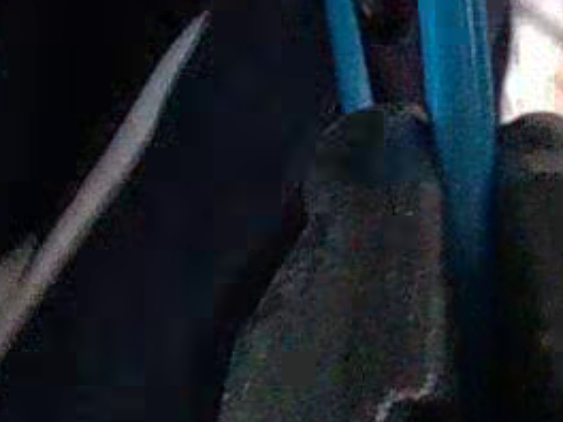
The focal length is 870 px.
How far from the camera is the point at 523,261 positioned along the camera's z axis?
6.9cm

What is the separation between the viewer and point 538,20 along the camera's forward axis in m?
1.16

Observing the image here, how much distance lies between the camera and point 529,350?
6.3 cm

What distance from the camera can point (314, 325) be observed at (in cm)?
6.4

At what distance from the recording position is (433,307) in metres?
0.06

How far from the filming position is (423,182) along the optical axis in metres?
0.07

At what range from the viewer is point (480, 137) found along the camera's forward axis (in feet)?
0.26

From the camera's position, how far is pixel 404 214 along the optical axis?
2.81 inches
